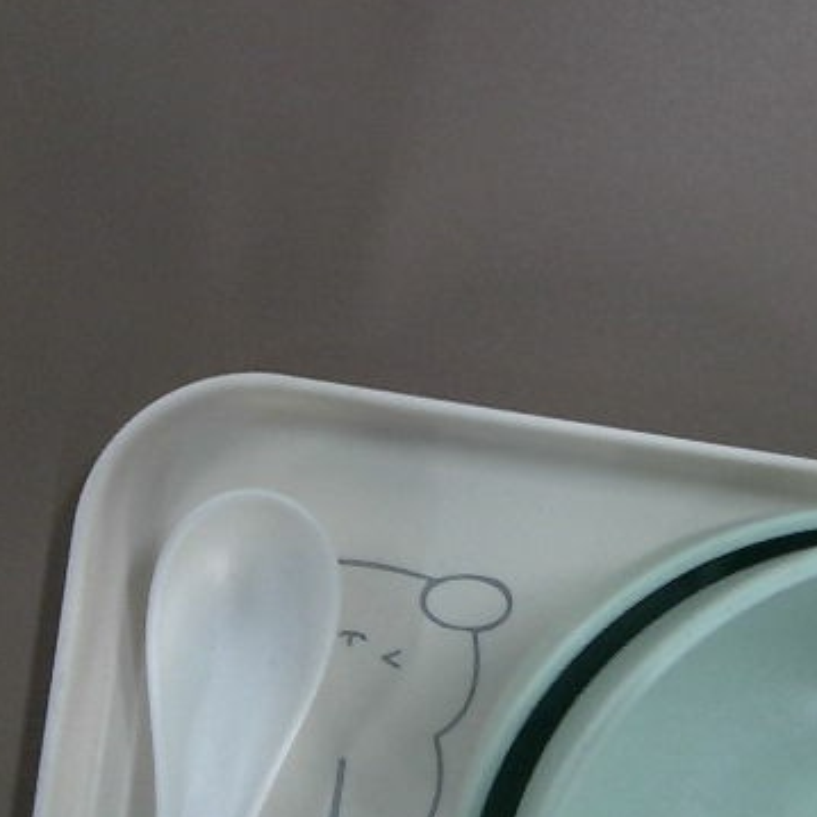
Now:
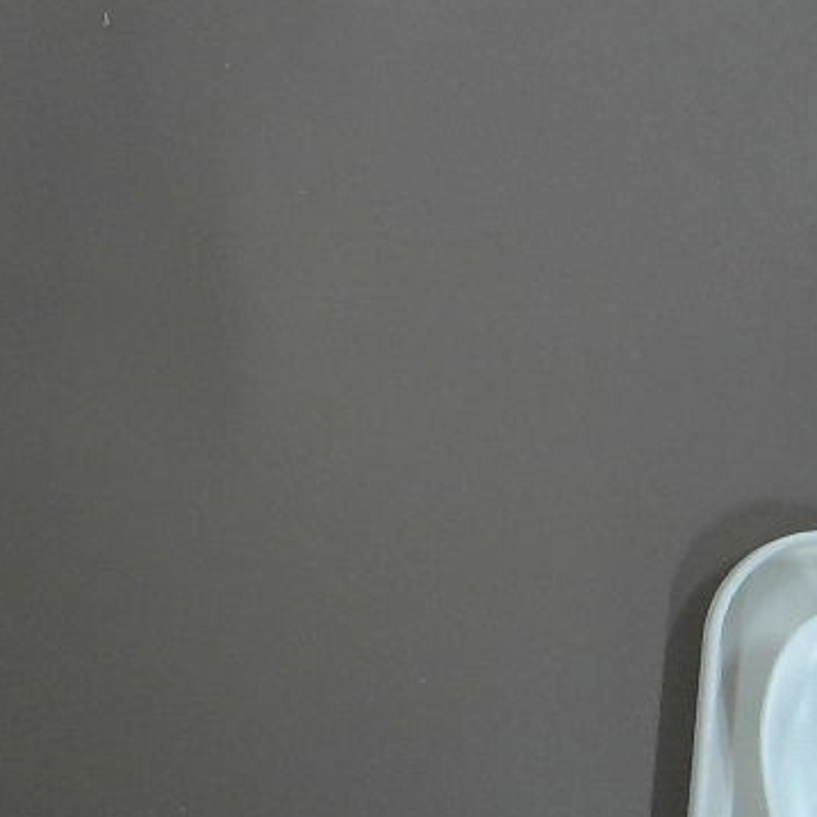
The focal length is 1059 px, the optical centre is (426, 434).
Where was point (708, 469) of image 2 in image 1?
[131, 274]
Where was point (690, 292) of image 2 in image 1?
[118, 2]
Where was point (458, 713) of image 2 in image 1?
out of view
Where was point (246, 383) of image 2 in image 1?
out of view
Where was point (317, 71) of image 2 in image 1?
out of view
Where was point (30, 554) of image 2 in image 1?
out of view
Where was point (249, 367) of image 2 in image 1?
out of view
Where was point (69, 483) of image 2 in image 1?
out of view
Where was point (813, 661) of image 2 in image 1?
[222, 561]
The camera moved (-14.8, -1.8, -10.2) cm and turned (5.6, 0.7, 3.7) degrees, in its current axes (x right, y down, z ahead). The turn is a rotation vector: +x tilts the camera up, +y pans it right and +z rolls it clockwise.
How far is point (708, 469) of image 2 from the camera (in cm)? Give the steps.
Same point in image 1: (131, 274)
Lens distortion: small
Without the rotation = (131, 274) rotated by (-5.6, -0.7, -3.7) degrees = (113, 398)
Disparity in x = 113 - 708 = -595 px
Pixels from centre = 113 - 426 = -313 px
Depth = (focal length × move right - pixels from centre × move ahead) / disparity = (1059 × (-14.8) - (-313) × (-10.2)) / (-595) = (-15673.2 - 3192.6) / (-595) = -18865.8 / (-595) = 31.7 cm
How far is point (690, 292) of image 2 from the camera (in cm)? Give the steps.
Same point in image 1: (118, 2)
Lens distortion: small
Without the rotation = (118, 2) rotated by (-5.6, -0.7, -3.7) degrees = (91, 137)
Disparity in x = 91 - 690 = -599 px
Pixels from centre = 91 - 426 = -335 px
Depth = (focal length × move right - pixels from centre × move ahead) / disparity = (1059 × (-14.8) - (-335) × (-10.2)) / (-599) = (-15673.2 - 3417) / (-599) = -19090.2 / (-599) = 31.9 cm
